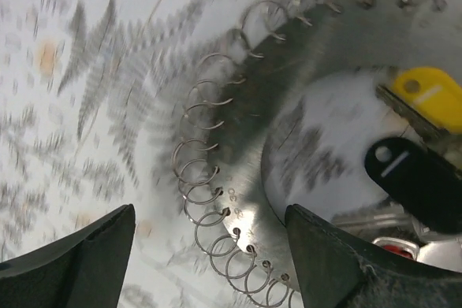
Input: If the robot turned its wrist camera as little as possible so that the black-headed key located at [411, 176] just slipped out of view, would it turn left or right?
Output: Left
Input: If I poke the black-headed key located at [411, 176] on its right side, will it slide toward the centre of the photo?
Output: Yes
Input: Scrolling through this picture from its upper end, which of the yellow-headed key located at [430, 96] or the black-headed key located at [411, 176] do you come across first?
Output: The yellow-headed key
